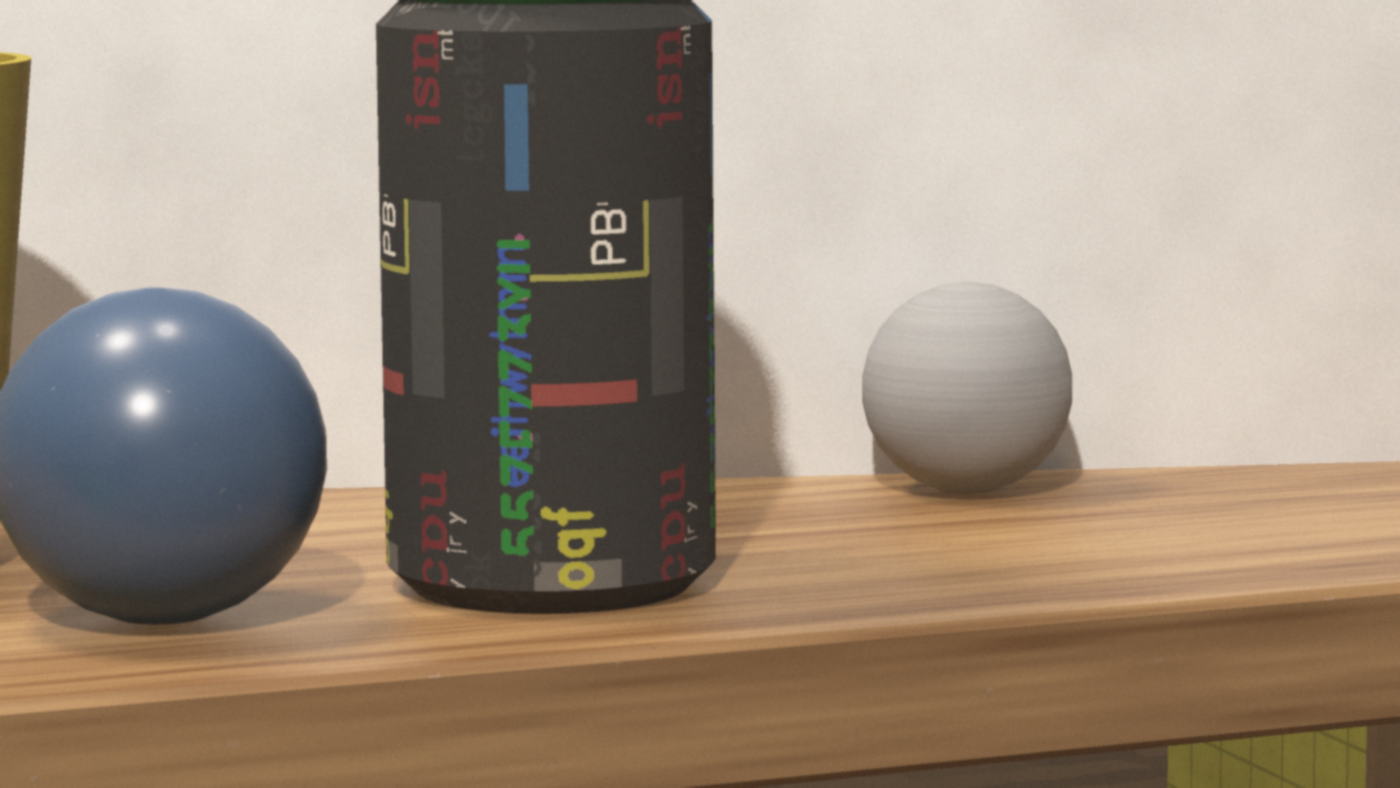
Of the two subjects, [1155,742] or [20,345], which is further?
[20,345]

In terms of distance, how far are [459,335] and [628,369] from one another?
34mm

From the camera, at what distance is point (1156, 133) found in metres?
0.929

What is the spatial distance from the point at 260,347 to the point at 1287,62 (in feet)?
0.973

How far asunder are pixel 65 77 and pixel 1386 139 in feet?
1.036

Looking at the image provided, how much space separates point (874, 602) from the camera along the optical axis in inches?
30.87

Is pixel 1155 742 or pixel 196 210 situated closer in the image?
pixel 1155 742

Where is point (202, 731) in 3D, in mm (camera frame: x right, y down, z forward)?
(-92, 62, 714)

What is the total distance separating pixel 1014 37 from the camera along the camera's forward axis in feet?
3.025

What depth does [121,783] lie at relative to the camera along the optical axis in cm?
71.0

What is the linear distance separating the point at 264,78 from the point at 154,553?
0.646ft

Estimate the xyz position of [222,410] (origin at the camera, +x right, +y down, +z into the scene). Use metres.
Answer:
(-0.091, 0.003, 0.738)

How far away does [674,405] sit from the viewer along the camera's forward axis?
0.774 meters

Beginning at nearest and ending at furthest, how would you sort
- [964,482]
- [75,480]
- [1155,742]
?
[75,480] < [1155,742] < [964,482]

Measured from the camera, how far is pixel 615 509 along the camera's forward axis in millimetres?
769

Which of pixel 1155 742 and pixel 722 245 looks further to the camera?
pixel 722 245

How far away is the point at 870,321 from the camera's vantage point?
3.047ft

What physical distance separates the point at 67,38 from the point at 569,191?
0.192 meters

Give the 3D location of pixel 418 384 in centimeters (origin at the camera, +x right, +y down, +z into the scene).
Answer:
(-5.6, -0.2, 77.3)

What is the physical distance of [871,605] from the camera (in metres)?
0.781

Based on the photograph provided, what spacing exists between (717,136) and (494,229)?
168mm

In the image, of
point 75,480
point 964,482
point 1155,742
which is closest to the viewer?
point 75,480

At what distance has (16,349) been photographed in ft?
2.980
